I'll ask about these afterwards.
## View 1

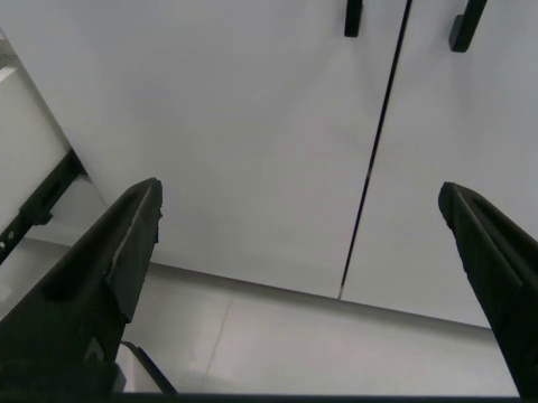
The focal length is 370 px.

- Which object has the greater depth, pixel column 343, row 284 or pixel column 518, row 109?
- It would be pixel column 343, row 284.
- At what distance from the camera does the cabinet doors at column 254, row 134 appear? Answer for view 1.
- I'd estimate 14.8 inches.
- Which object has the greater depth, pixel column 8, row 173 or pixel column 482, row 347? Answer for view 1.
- Pixel column 482, row 347, by depth.
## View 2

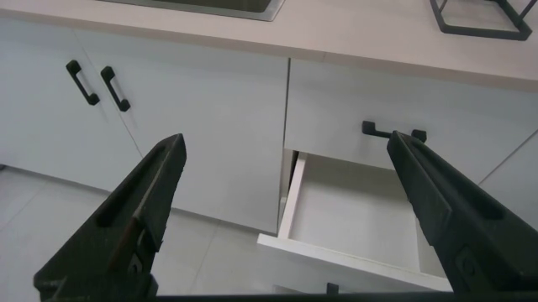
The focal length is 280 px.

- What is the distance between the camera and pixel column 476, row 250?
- About 3.0 inches.
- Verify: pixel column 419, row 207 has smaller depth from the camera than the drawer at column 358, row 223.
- yes
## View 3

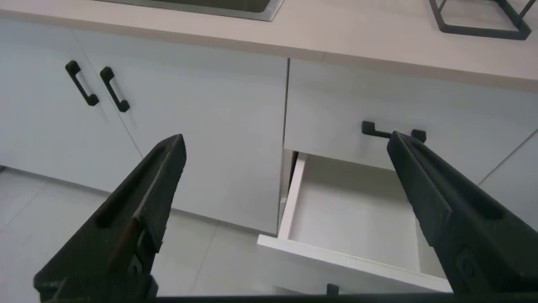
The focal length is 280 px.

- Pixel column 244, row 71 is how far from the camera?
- Close to 18.1 inches.
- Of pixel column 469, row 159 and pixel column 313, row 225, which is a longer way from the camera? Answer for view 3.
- Pixel column 313, row 225.
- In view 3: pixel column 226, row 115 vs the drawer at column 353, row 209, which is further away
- The farther one is the drawer at column 353, row 209.
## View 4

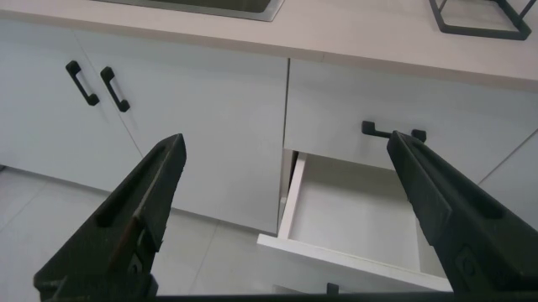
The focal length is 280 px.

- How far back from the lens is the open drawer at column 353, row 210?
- 26.2 inches.
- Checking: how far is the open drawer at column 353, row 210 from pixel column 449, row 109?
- It's about 13.2 inches.
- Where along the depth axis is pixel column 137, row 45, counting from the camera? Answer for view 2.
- The depth is 19.0 inches.
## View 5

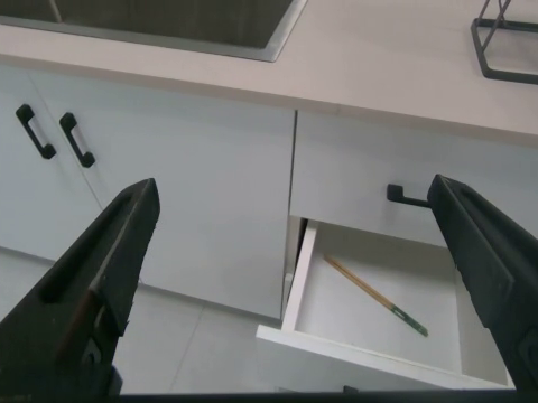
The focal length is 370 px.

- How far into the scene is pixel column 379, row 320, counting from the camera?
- The camera is 26.2 inches from pixel column 379, row 320.
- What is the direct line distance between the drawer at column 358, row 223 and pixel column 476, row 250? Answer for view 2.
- Around 23.9 inches, point to point.
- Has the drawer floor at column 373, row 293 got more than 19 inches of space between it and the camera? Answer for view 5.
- yes
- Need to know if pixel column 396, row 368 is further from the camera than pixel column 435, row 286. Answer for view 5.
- no
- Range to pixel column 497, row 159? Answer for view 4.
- Pixel column 497, row 159 sits about 17.8 inches away.
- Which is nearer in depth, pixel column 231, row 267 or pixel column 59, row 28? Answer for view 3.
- Closer: pixel column 59, row 28
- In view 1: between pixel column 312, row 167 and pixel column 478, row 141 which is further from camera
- Looks like pixel column 312, row 167.
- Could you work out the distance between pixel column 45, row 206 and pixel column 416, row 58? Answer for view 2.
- I'd say 48.8 inches.
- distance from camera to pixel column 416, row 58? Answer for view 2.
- I'd estimate 15.1 inches.
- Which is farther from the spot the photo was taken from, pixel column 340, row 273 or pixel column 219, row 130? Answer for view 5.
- Pixel column 340, row 273 is the more distant one.
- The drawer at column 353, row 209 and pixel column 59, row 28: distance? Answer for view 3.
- Estimated: 28.2 inches.
